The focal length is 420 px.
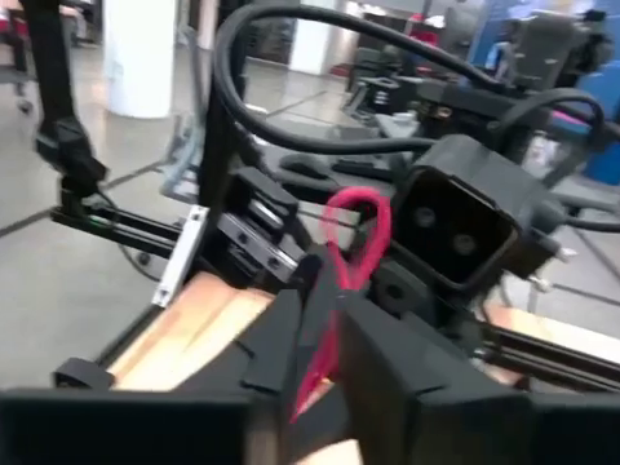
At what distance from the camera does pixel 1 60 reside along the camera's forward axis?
339.6 centimetres

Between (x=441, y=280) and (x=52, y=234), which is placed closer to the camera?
(x=441, y=280)

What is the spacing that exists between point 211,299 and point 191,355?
115 mm

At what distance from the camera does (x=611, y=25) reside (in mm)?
769

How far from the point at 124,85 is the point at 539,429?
4.247 m

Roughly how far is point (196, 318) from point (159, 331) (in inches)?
2.12

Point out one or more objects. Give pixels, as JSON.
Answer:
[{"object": "band", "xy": [362, 222]}]

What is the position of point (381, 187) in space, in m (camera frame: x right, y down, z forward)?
(0.162, -0.102, 0.982)

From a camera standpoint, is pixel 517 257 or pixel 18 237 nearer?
pixel 517 257

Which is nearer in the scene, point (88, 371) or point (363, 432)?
point (363, 432)

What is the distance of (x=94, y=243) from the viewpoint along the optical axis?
2084mm

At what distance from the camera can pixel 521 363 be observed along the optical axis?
59.3cm

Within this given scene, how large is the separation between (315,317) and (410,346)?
0.273 ft

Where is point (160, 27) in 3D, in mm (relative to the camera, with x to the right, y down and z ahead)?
(-1293, -1772, 3530)

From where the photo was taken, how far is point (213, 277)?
2.085 feet

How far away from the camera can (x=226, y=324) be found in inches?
21.51

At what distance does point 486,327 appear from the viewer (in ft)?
2.060

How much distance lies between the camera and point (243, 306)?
1.929 ft
